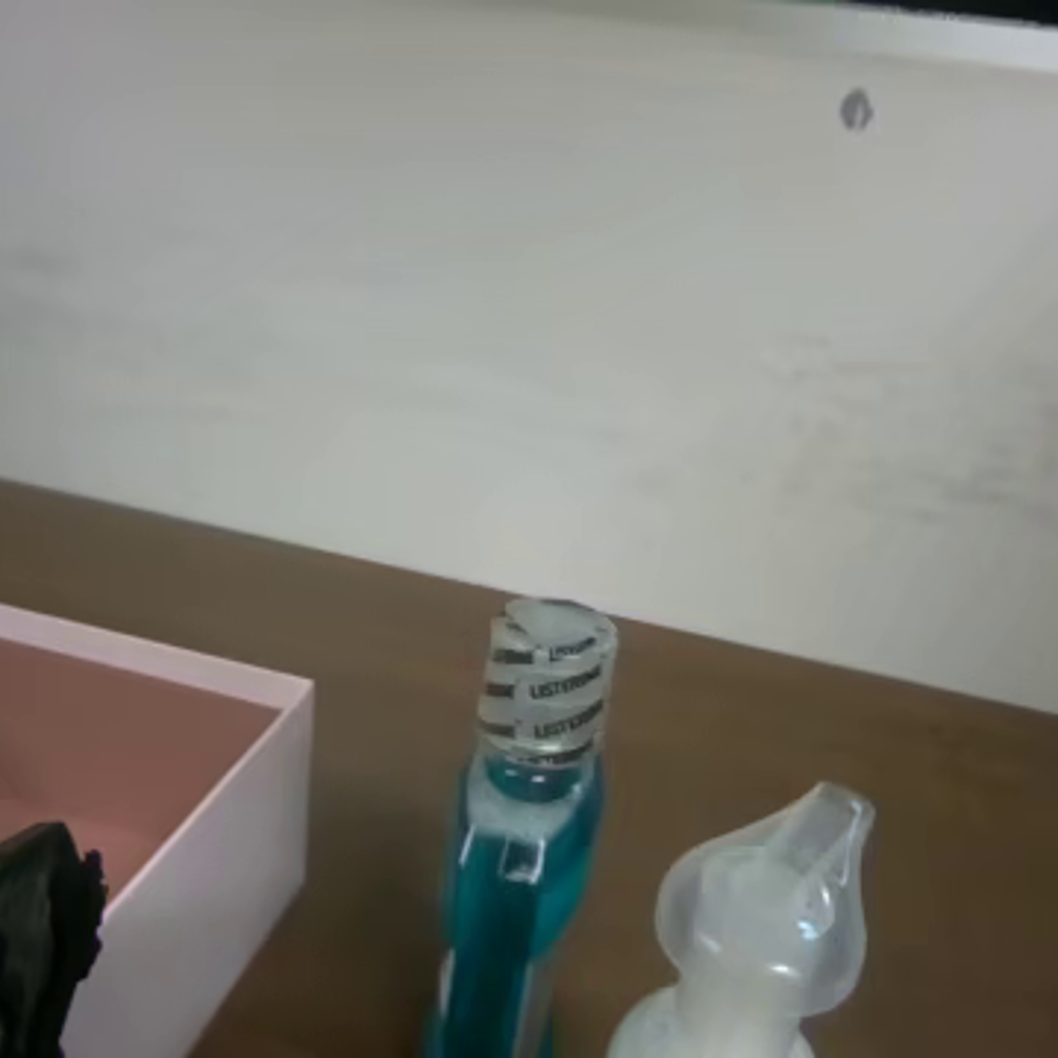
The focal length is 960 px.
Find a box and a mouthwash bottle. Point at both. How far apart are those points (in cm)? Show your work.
Box: at (113, 733), depth ≈ 37.3 cm
Mouthwash bottle: at (530, 803), depth ≈ 23.1 cm
Offset in the image plane ≈ 16.6 cm
Depth offset = 37.3 − 23.1 = 14.2 cm
Distance = √(offset in the image plane² + depth offset²) = √(16.6² + 14.2²) = 21.8 cm
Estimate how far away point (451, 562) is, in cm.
68.1
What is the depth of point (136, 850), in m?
0.383
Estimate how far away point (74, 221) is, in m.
0.662
